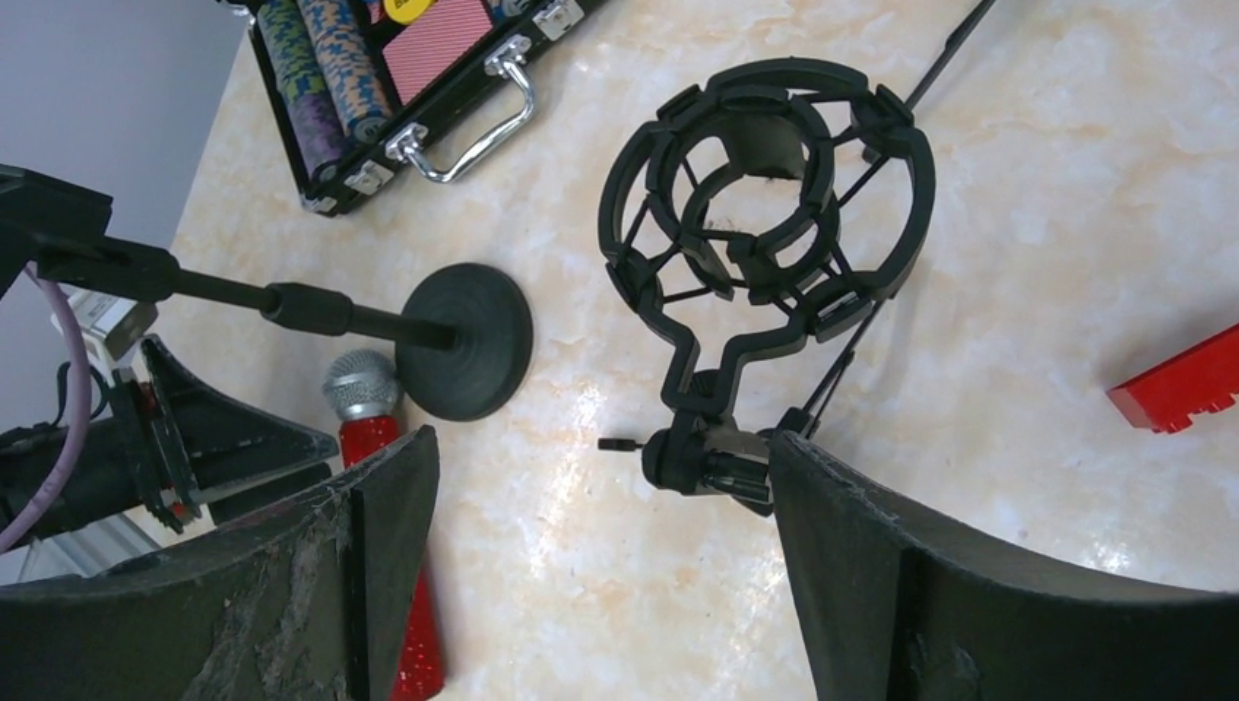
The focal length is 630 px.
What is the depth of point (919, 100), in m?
0.33
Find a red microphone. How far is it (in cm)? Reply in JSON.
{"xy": [358, 387], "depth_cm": 42.2}
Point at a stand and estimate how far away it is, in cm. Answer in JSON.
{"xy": [462, 327], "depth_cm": 42.1}
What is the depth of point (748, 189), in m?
0.37
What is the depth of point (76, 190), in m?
0.19
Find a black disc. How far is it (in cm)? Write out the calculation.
Position in the image: (462, 380)
Endpoints: (451, 419), (478, 265)
Apparent size = sqrt((478 - 451)^2 + (419 - 265)^2) = 156 px
Actual size: about 10.5 cm
Distance = focal length * actual size / apparent size = 630 * 10.5 / 156 = 42.4 cm
